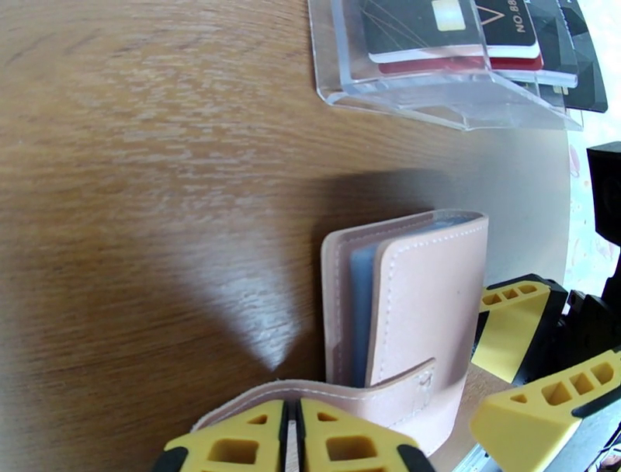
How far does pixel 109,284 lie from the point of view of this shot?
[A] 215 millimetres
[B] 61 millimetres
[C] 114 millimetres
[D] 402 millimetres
B
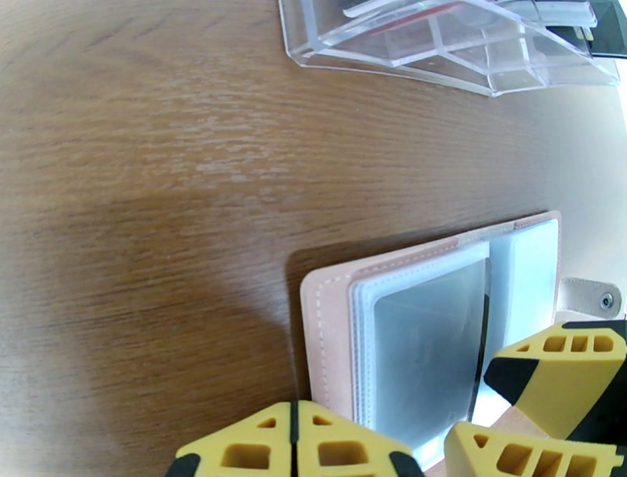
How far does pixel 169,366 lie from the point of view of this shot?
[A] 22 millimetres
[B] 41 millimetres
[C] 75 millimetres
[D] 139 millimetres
C
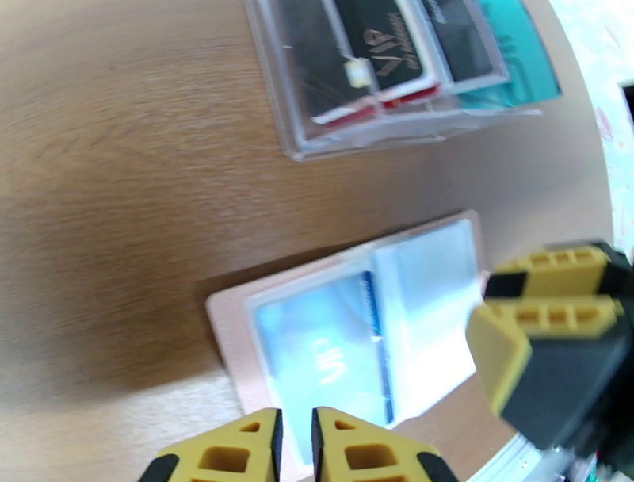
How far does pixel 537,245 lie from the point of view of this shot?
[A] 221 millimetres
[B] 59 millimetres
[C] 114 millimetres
A
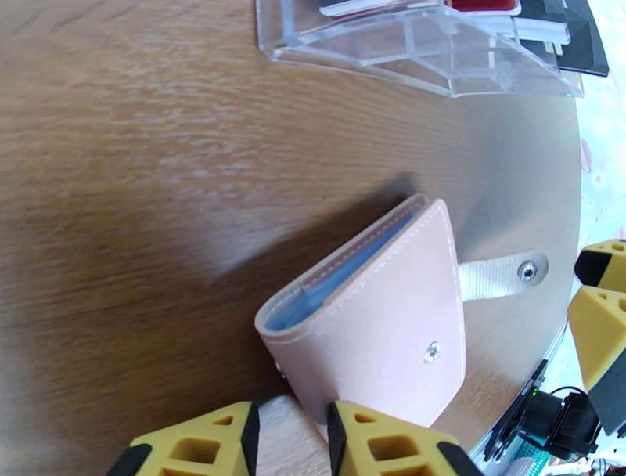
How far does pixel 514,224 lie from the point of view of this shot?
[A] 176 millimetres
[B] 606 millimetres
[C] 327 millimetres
A
